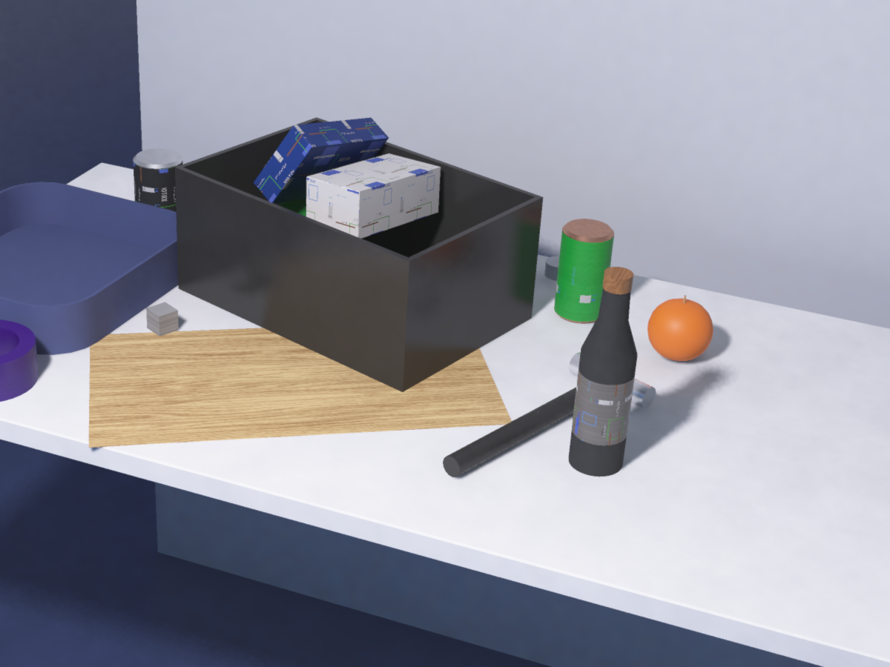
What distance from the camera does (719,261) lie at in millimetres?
2194

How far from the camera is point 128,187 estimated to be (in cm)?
226.2

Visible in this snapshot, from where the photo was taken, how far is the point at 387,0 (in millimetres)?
2203

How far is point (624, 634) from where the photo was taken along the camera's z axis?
8.348ft

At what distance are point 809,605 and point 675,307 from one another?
492 millimetres

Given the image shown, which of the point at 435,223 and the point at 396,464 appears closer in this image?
the point at 396,464

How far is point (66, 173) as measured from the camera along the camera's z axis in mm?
4403

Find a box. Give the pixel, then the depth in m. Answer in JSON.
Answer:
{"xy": [317, 155], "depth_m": 1.888}

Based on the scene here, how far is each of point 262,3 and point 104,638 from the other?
44.30 inches

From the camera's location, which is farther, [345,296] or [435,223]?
[435,223]

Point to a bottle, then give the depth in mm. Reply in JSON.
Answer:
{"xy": [605, 382], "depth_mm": 1592}

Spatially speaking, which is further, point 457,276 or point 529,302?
point 529,302

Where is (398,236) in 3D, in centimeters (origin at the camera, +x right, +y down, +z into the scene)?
(-6.2, -13.2, 205.2)

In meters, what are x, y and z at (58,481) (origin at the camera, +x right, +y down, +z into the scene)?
(-0.772, 0.295, 3.036)

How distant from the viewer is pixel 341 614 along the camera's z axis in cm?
272.1

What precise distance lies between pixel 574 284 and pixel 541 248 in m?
0.362

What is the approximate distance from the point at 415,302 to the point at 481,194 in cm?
25.6

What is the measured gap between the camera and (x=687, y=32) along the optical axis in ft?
6.779

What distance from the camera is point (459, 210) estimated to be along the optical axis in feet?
6.454
